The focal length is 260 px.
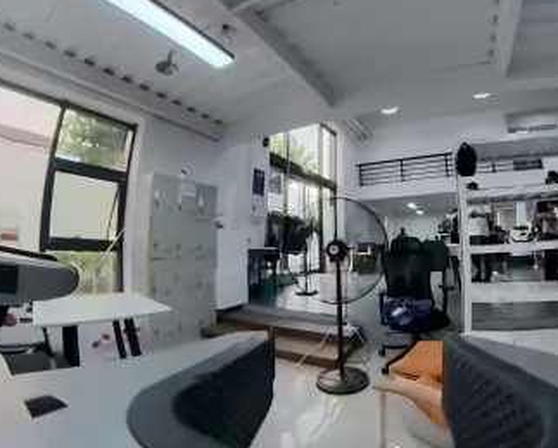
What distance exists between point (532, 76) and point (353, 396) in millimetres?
3522

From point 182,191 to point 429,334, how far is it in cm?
312.5

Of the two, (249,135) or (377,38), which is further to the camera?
(249,135)

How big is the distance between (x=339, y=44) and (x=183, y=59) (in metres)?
1.662

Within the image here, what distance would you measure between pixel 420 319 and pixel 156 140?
377.0cm

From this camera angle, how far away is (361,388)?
1.823 m

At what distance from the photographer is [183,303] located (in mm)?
3233

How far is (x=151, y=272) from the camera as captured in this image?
294.8 cm

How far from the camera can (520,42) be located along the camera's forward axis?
4.835 feet

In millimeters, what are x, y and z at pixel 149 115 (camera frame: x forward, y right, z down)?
(3373, -1800, -1401)

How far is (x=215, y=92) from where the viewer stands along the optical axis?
3.256 m

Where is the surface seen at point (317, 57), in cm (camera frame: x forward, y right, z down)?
(242.6, 32.1, -173.2)

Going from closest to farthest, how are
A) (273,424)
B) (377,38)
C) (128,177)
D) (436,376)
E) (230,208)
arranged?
(436,376) → (273,424) → (377,38) → (128,177) → (230,208)

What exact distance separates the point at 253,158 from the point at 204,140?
1.076m

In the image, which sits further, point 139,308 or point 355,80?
point 355,80

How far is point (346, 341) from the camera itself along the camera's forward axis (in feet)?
8.324

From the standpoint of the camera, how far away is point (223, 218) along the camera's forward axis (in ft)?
14.246

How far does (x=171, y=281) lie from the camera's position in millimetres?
3129

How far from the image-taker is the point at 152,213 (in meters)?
2.985

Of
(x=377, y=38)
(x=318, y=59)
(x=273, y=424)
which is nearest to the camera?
(x=273, y=424)

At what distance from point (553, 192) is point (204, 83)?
385.6 centimetres

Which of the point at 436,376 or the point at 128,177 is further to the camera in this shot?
the point at 128,177

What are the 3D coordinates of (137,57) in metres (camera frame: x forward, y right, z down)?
(2.526, -1.639, -1.721)
